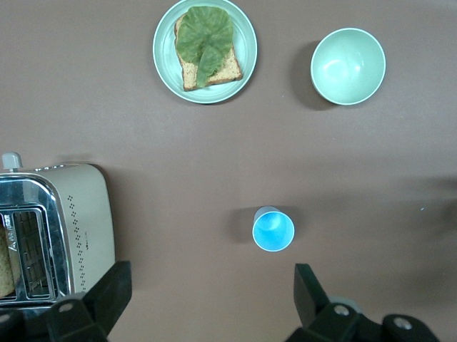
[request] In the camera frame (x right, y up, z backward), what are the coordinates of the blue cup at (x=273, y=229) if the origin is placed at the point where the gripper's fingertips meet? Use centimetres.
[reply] (10.2, -5.6, -42.4)
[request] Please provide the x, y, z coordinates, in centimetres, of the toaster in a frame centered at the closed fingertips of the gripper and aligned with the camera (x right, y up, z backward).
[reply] (-25.1, -0.9, -24.7)
